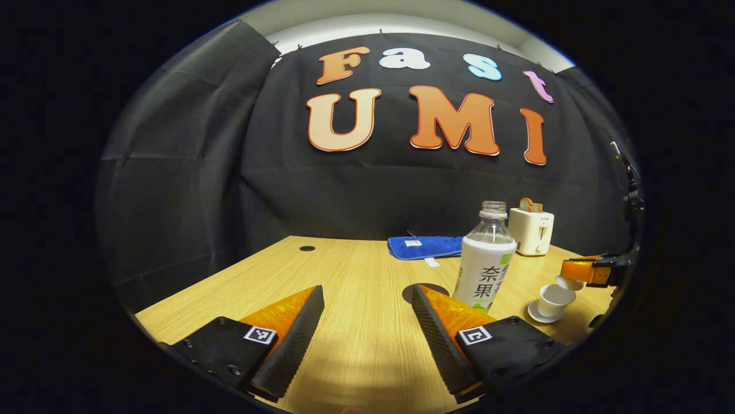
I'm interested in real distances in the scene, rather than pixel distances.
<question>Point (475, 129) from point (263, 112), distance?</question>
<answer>Roughly 91.6 cm</answer>
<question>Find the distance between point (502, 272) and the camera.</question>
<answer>Roughly 14.4 cm</answer>
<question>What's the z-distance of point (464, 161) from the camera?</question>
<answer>Roughly 59.1 cm</answer>
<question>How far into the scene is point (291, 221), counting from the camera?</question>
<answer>Roughly 67.9 cm</answer>
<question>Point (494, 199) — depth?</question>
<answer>Roughly 60.3 cm</answer>
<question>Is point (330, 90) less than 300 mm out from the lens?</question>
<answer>Nope</answer>
